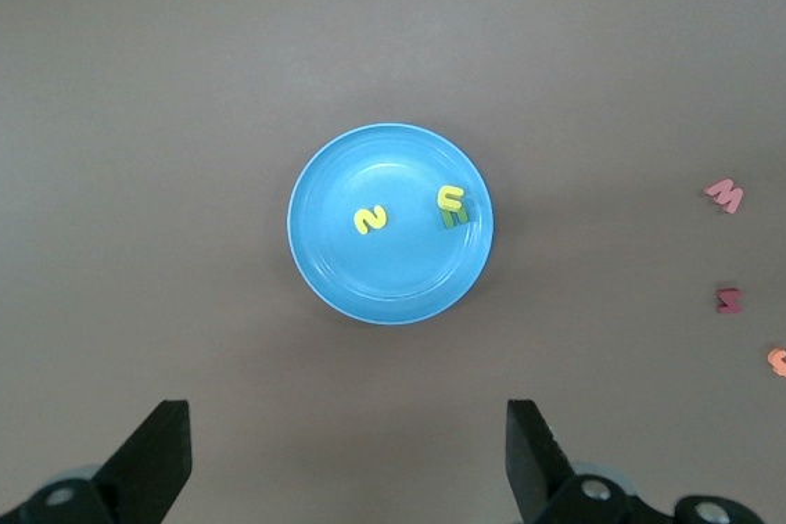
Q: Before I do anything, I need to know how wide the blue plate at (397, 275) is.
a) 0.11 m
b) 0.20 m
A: b
